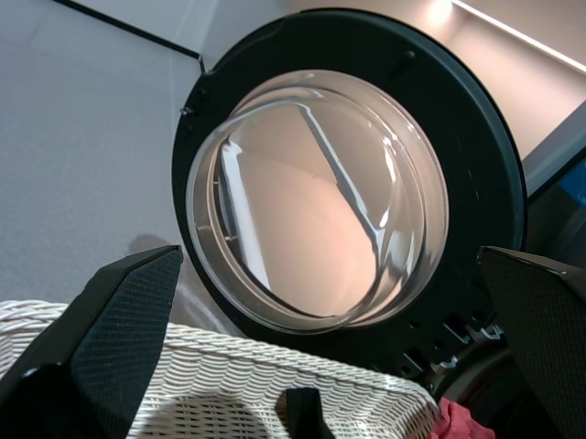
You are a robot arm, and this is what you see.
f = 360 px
### Say how much deeper the point at 211,127 sits than the point at 181,340.
a. 12.6 in b. 7.3 in c. 4.2 in
b.

### Range to the point at 331,187?
a. 23.2 in b. 13.3 in
b.

### What distance separates the point at 187,76 from the camera?
a. 33.8 in b. 54.7 in
b.

### Estimate how far from the lens the point at 558,147 is.
a. 27.7 in b. 12.7 in
b.

### Camera distance of the point at 334,189?
a. 36.2 in b. 21.9 in c. 13.3 in
c.

### What's the distance to the point at 233,84 from the camera position?
a. 3.7 in b. 9.6 in c. 15.3 in d. 6.0 in
c.

### The point at 187,76 is how far from the point at 233,84?
a. 27.0 in b. 44.8 in
b.

